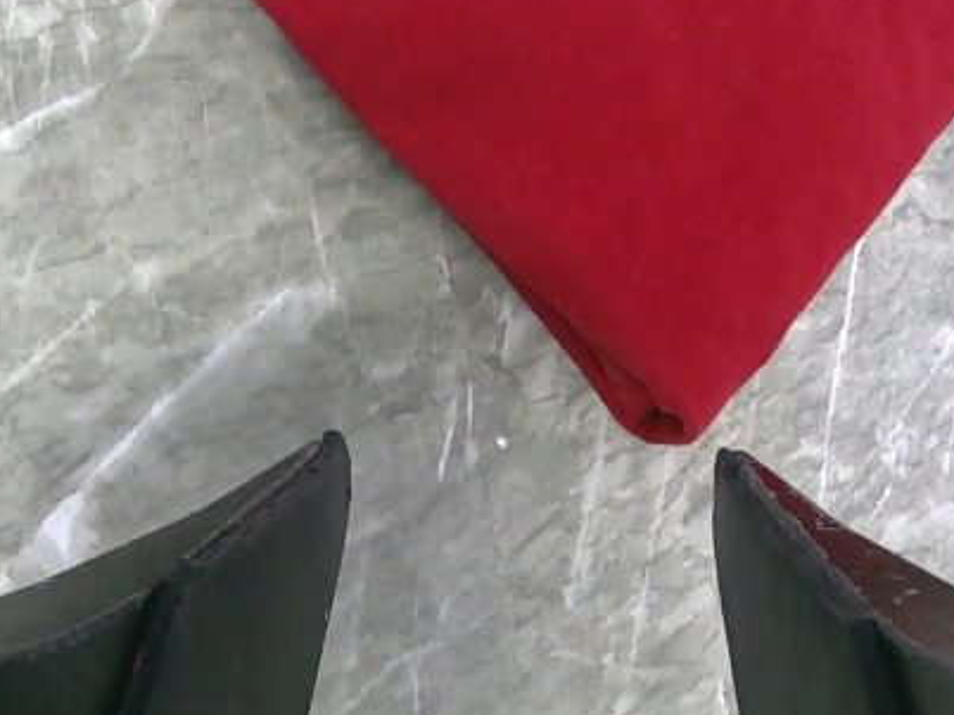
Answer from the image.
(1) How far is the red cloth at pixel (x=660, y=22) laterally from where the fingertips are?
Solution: Relative to the jaws, the side-to-side position of the red cloth at pixel (x=660, y=22) is 1.3 inches right.
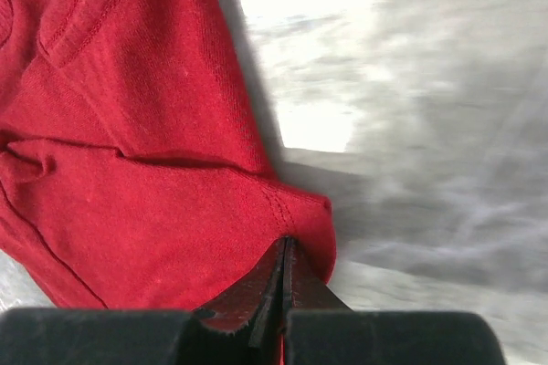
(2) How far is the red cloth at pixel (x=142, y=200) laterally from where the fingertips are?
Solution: Relative to the jaws, the side-to-side position of the red cloth at pixel (x=142, y=200) is 2.7 inches left.
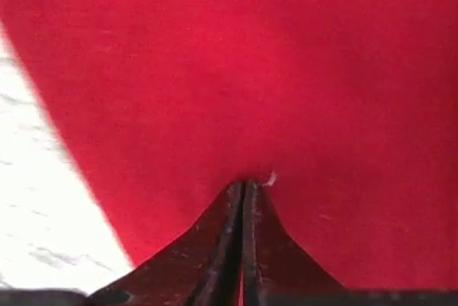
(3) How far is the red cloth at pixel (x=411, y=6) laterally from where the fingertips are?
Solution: Relative to the jaws, the side-to-side position of the red cloth at pixel (x=411, y=6) is 1.5 inches right.
